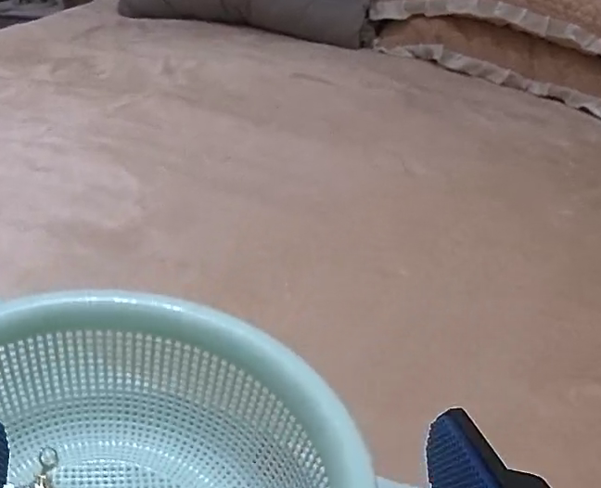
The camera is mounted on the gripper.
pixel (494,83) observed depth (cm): 116
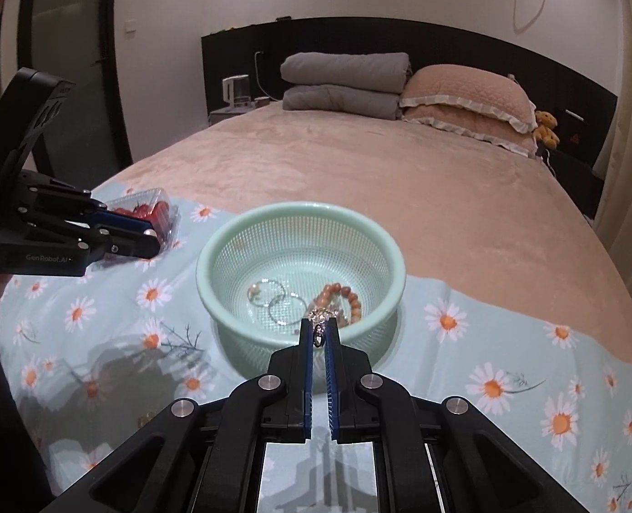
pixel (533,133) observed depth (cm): 90
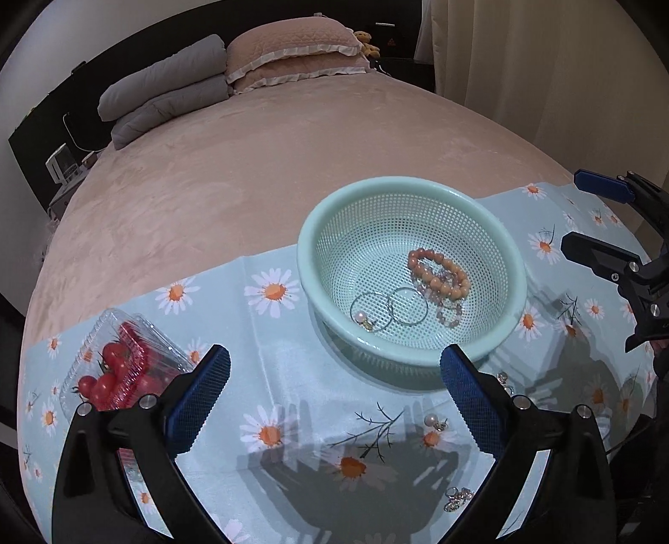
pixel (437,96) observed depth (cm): 78
